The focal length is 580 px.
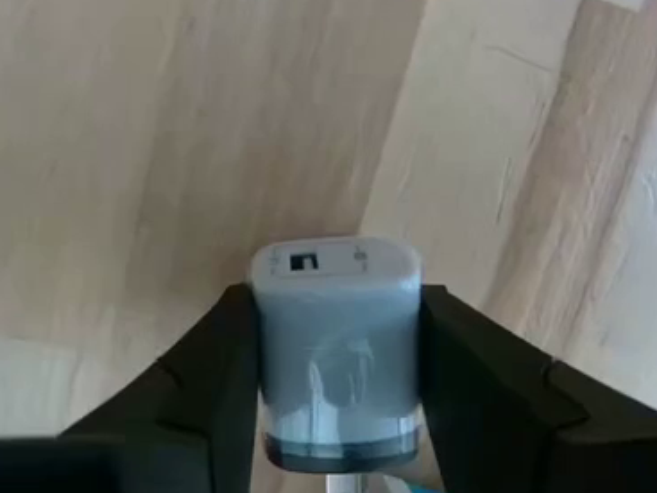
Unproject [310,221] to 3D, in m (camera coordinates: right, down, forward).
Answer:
(-0.004, -0.005, 0.119)

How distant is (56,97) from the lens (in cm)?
10.4

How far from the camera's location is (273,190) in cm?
11.6

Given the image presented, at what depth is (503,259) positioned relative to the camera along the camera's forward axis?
0.426ft

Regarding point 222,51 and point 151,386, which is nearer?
point 151,386

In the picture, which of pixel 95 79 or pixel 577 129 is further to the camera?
pixel 577 129

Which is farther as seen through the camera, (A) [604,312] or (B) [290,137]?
(A) [604,312]

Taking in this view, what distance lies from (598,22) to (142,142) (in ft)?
0.308

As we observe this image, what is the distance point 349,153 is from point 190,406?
0.066 meters

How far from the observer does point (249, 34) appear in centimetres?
10.7

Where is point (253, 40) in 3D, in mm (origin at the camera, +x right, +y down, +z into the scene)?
(-14, -39, 107)

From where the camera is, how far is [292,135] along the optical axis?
0.373 feet

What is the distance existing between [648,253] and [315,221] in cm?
7.7

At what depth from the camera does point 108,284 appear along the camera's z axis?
0.115 meters

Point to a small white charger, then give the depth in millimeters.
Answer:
(333, 348), 100 millimeters

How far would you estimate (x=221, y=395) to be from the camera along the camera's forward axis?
0.068 metres

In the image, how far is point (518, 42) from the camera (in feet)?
0.382

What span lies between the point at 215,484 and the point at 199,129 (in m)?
0.067
